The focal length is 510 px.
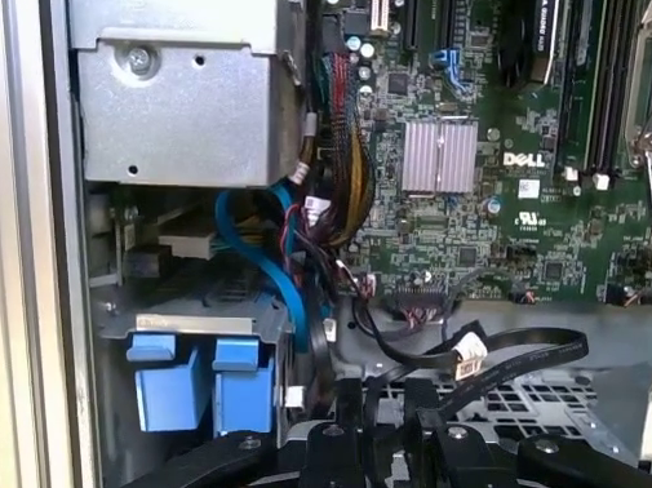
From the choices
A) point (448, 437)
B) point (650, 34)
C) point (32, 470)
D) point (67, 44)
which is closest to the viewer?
point (448, 437)

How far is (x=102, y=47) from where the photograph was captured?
0.548 feet

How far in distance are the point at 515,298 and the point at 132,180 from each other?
0.810ft

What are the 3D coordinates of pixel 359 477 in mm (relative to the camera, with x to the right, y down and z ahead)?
(6, 42, 92)

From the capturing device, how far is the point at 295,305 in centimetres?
23.9

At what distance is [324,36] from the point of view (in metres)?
0.284

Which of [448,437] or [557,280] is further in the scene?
[557,280]

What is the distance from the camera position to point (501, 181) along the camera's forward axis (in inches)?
12.47

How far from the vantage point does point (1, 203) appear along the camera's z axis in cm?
34.4

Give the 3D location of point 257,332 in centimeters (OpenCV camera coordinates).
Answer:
(-2.6, 3.4, 19.8)

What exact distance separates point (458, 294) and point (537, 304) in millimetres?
58

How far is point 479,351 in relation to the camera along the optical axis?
0.709ft

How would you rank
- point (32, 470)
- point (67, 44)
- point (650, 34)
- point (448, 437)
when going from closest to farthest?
point (448, 437) < point (67, 44) < point (32, 470) < point (650, 34)

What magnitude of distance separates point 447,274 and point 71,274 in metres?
0.225

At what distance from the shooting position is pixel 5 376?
369 mm

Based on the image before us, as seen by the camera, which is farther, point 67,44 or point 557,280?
point 557,280

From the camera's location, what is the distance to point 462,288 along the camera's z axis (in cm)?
33.1

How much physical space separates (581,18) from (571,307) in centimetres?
18.6

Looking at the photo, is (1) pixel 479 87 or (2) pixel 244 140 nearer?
(2) pixel 244 140

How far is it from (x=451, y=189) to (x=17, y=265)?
0.294 metres

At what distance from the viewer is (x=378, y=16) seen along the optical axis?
28.9 cm

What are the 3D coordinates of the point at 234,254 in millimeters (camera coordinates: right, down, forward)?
(-47, 6, 262)

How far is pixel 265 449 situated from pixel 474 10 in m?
0.280
